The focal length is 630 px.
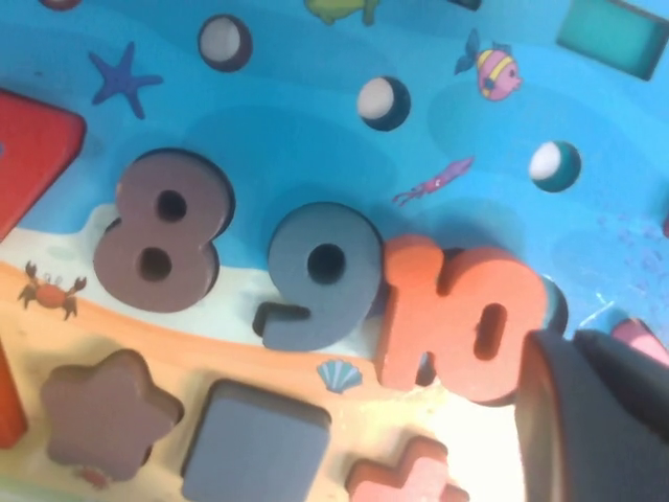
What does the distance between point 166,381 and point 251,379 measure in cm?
2.3

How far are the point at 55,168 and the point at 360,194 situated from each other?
73mm

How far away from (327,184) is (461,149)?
0.03 metres

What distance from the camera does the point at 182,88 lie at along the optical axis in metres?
0.15

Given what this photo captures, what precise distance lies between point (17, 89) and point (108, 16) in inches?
1.09

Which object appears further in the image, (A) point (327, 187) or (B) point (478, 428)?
(B) point (478, 428)

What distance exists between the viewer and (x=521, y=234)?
0.542 feet

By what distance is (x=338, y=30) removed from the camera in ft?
0.49

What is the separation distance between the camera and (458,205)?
16.2 cm

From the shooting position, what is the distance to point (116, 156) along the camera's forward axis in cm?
15.4

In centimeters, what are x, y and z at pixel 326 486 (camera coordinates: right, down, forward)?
(0.0, 6.6, 18.3)

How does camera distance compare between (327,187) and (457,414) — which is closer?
(327,187)

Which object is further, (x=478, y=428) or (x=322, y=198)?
(x=478, y=428)

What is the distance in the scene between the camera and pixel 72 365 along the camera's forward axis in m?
0.17

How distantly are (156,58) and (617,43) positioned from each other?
0.11 m

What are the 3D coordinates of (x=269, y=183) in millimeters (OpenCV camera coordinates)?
(-14, -19, 158)

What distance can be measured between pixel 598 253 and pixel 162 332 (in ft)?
0.38

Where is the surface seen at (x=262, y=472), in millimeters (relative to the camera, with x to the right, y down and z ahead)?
(-17, 58, 173)

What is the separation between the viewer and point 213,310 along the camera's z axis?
167 millimetres

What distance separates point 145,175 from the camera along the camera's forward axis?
0.15m

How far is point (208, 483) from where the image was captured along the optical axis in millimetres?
174
